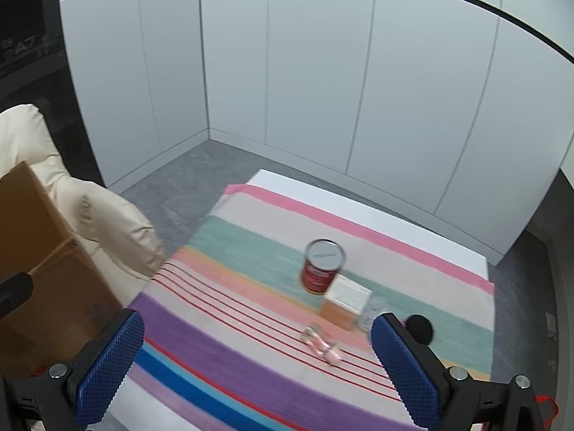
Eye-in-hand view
| the red can tip-to-tip length (mm) | 78 |
| grip width for the red can (mm) | 51 |
| the box at (x=36, y=338)/the red can closer to camera | box |
